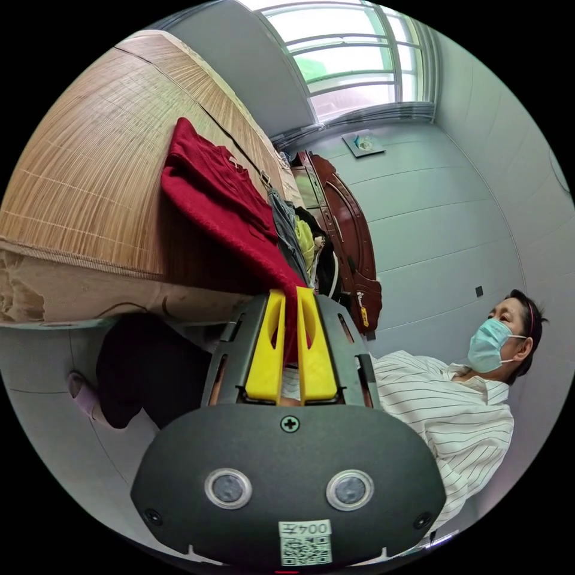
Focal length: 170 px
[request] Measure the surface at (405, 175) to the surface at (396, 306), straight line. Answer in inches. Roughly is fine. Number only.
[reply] 71
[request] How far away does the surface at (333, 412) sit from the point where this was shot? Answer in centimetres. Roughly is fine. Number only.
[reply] 5
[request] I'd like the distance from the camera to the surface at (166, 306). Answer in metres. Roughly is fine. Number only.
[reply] 0.31
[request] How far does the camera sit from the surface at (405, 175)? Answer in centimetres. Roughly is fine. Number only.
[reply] 165
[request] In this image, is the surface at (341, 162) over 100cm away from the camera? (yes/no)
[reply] Yes
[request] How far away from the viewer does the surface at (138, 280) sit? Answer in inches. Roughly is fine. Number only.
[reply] 8
